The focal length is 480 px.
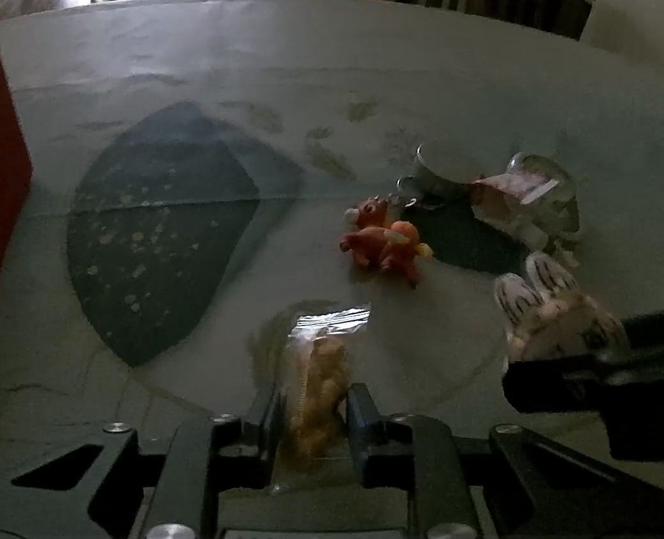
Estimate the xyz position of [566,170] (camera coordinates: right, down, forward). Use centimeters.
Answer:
(17.0, -7.2, 31.3)

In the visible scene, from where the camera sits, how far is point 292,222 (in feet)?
0.78

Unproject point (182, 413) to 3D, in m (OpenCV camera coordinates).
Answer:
(-0.056, 0.054, 0.167)

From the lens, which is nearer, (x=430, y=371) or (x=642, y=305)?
(x=430, y=371)

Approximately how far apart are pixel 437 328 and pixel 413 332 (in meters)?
0.01

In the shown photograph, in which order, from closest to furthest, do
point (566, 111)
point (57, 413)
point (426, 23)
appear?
point (57, 413)
point (566, 111)
point (426, 23)

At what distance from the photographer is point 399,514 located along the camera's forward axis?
15.5cm

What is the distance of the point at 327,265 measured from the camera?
22.3cm

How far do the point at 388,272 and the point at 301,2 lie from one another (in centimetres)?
35.0

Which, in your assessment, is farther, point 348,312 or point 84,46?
point 84,46

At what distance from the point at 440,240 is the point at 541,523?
0.20m

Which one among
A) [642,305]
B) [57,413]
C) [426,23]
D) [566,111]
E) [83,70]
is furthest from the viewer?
[426,23]

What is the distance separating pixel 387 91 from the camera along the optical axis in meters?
0.34

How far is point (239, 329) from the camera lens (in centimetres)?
19.4

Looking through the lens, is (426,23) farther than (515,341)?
Yes

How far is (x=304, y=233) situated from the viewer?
23.3cm

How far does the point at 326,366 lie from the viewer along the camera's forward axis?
0.16m

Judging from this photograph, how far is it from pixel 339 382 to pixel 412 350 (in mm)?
55

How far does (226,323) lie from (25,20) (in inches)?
16.98

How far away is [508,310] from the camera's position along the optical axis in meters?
0.17

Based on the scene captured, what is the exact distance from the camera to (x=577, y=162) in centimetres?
32.3

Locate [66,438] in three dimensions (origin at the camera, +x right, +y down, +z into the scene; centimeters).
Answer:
(-9.9, 6.3, 15.2)

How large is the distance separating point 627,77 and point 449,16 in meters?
0.25
